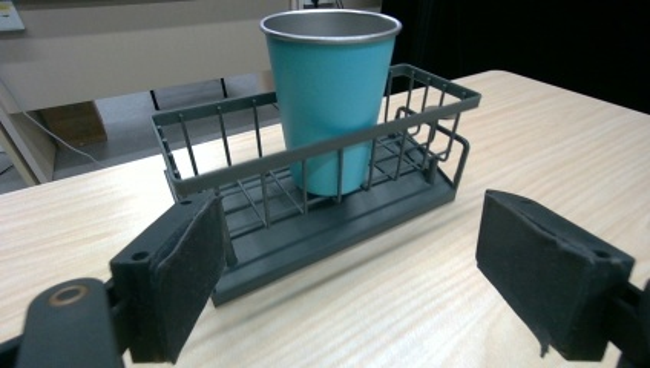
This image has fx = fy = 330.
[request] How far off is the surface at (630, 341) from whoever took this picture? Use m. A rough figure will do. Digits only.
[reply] 0.06
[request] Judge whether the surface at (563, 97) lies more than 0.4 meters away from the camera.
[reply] yes
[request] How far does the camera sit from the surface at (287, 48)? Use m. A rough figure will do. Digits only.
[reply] 0.18
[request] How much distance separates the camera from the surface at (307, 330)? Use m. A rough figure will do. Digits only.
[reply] 0.22
